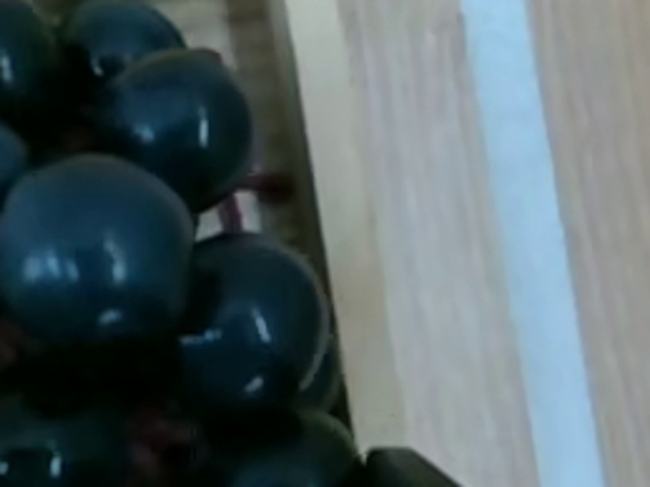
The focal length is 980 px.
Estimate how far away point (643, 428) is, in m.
0.173
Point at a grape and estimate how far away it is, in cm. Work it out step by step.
Position in the image: (71, 252)
Opposite edges: (92, 156), (92, 345)
Apparent span = 345 - 156 = 189 px
True span ≈ 1.9 cm
Depth = focal length × true span / apparent span = 980 × 1.9 / 189 = 9.9 cm
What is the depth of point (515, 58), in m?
0.171
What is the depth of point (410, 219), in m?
0.168
